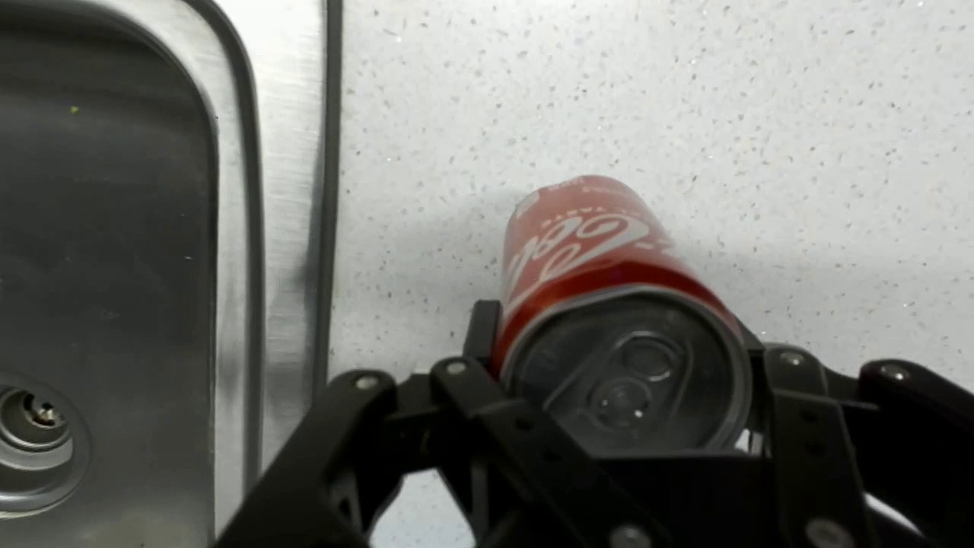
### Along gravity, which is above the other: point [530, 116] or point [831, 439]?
point [831, 439]

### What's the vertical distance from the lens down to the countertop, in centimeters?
25.2 centimetres

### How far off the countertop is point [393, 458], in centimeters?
15.0 centimetres

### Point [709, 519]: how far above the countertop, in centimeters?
18.9 centimetres

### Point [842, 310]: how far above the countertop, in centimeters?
0.0 centimetres

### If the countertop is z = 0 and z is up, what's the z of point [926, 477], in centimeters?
17.2 centimetres

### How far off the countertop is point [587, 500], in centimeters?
19.1 centimetres

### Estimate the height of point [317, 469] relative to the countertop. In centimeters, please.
17.1 centimetres

